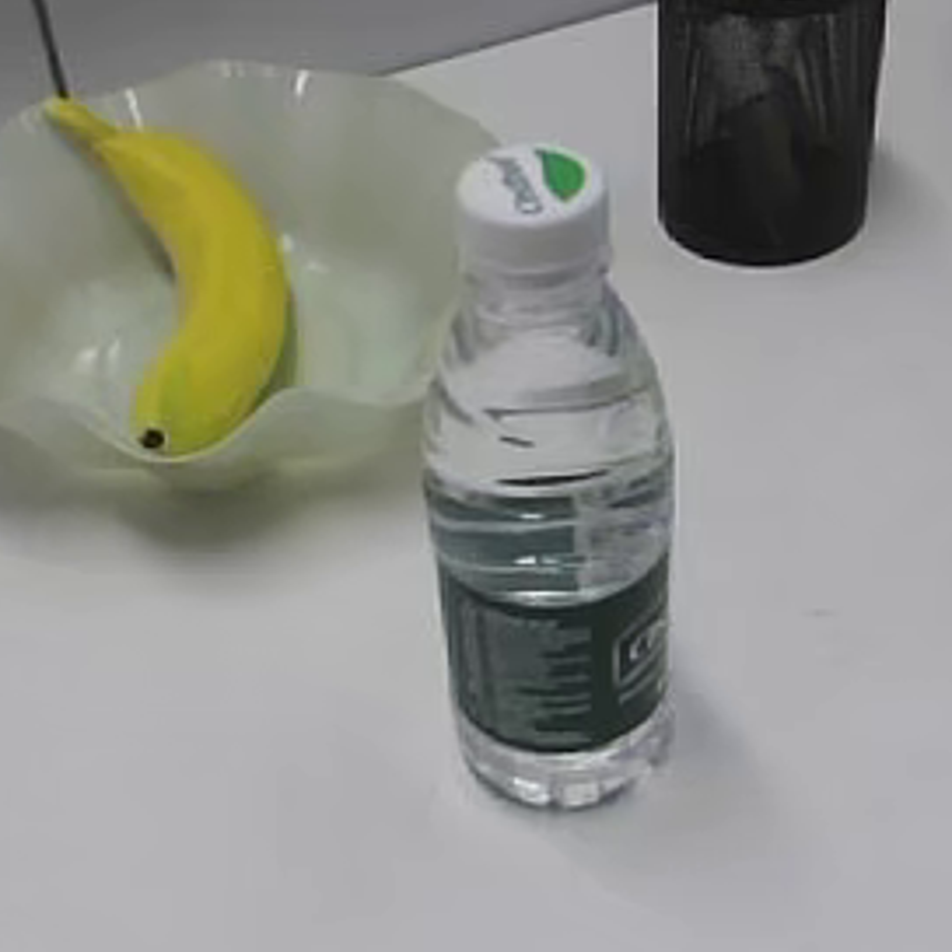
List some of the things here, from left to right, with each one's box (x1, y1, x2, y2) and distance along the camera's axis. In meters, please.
1. yellow banana: [46, 98, 290, 455], 0.525 m
2. clear plastic water bottle: [427, 147, 672, 808], 0.369 m

